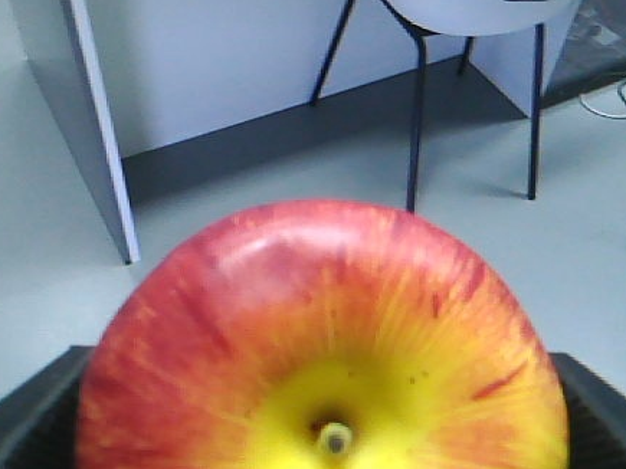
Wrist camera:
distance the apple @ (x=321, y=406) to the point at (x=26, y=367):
141.8 cm.
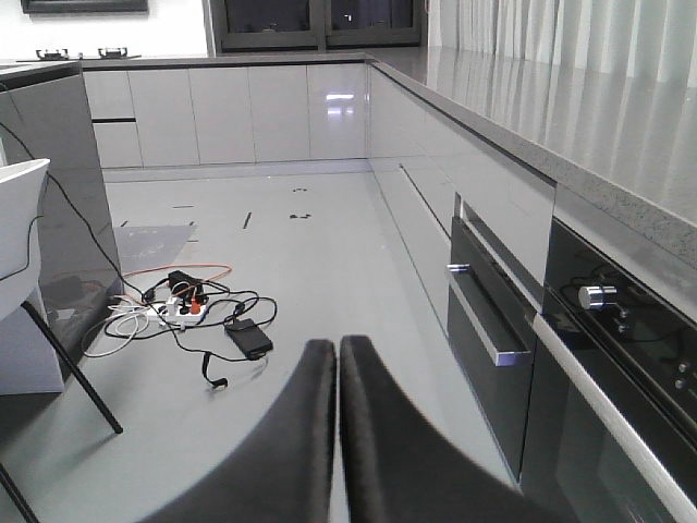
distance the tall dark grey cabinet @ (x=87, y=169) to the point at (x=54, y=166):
21.7 cm.
